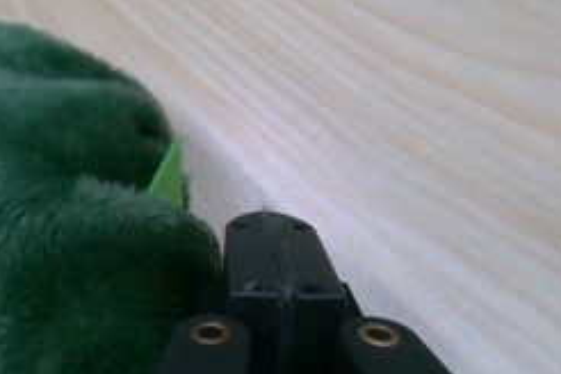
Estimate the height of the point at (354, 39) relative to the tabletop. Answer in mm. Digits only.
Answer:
0
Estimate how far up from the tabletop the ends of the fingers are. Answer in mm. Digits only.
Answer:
24
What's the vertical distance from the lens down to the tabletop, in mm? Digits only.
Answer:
126
